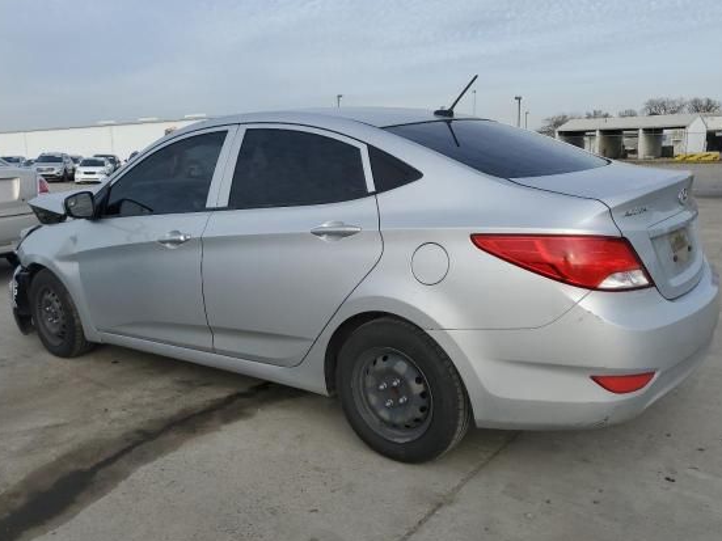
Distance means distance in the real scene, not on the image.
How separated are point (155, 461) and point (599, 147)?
2942 inches

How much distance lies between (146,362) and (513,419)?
2818 mm

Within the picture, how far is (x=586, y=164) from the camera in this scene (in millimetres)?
3465

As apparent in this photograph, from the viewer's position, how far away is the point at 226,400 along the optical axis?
3951mm

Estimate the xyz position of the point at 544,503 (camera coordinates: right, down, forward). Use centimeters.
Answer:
(75, 95, 281)

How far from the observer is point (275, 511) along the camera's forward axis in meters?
2.78

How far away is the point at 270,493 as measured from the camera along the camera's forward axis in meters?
2.93

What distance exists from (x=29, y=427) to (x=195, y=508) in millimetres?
1382

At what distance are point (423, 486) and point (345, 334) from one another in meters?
0.75

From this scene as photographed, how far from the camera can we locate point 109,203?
4.22 meters

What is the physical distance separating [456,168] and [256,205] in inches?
42.7

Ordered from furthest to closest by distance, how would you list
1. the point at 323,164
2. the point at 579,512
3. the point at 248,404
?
the point at 248,404, the point at 323,164, the point at 579,512

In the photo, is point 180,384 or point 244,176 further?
point 180,384

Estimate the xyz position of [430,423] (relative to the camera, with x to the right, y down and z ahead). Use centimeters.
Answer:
(30, 66, 295)

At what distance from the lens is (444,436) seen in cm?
290

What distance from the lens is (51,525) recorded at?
2714 mm

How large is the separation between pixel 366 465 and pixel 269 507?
524 mm

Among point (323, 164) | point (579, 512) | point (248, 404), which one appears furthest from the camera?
point (248, 404)

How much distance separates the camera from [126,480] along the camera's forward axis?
307 cm

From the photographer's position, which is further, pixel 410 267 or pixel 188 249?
pixel 188 249

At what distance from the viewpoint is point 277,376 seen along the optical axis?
137 inches

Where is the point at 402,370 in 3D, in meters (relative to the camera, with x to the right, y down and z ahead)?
(0.18, 0.43, 2.99)

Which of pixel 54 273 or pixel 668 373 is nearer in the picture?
pixel 668 373
